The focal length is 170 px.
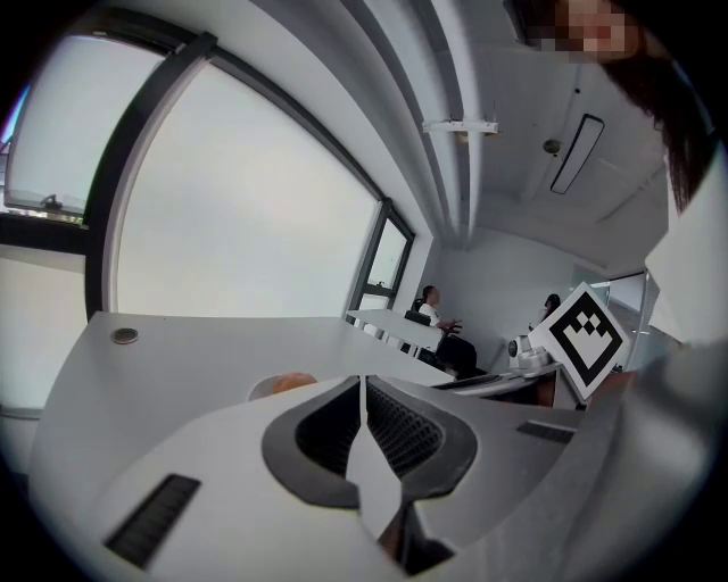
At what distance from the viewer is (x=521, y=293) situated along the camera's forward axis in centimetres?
215.2

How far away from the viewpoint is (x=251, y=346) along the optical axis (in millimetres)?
415

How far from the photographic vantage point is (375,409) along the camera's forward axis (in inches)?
3.35

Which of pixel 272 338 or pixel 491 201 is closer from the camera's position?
pixel 272 338

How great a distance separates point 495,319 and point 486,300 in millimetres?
343

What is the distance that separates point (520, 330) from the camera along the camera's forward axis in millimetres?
2105

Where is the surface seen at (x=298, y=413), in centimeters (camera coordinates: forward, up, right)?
(6.3, -5.3, -2.9)

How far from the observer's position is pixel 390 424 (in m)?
0.074

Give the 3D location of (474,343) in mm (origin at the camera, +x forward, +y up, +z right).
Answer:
(2447, -842, 1772)

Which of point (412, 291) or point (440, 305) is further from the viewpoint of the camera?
point (440, 305)

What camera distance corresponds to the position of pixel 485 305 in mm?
2423

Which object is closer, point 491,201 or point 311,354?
point 311,354

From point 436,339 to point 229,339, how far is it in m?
1.118

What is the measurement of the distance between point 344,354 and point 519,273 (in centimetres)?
304.7

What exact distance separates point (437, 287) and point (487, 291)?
829 mm

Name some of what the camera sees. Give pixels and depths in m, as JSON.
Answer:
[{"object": "food", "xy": [294, 381], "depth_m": 0.257}]

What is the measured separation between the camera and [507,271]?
227.6 cm

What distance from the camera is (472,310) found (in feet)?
8.236
